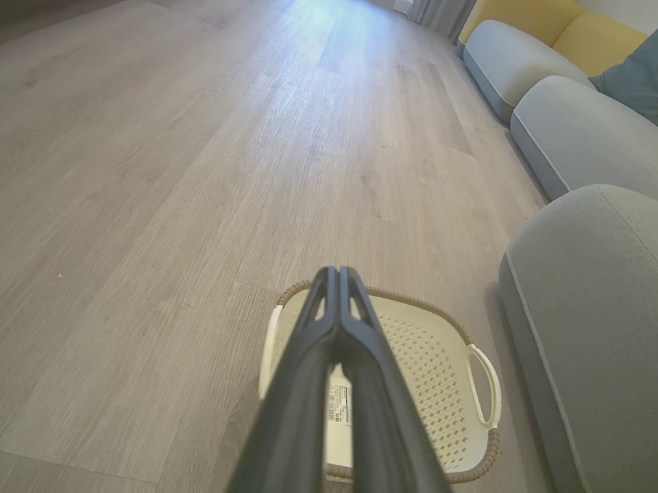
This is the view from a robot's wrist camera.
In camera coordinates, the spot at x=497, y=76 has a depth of 187.4 centimetres.
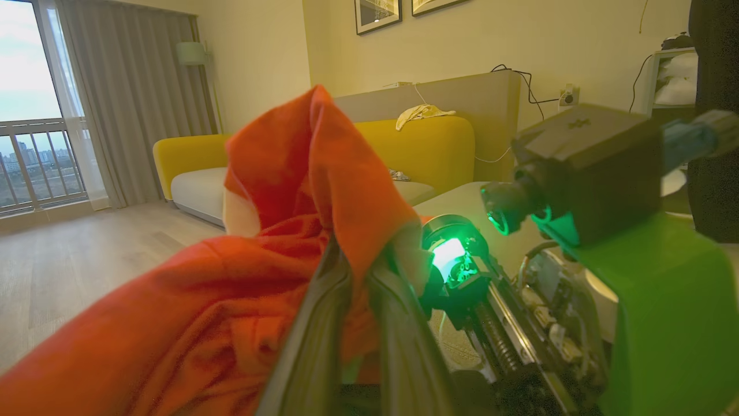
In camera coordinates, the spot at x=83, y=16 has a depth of 255.4 centimetres.
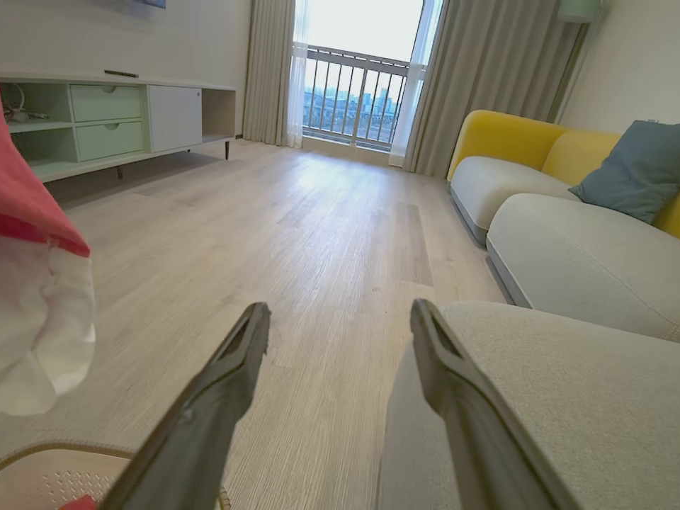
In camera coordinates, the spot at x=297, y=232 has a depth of 160.6 centimetres.
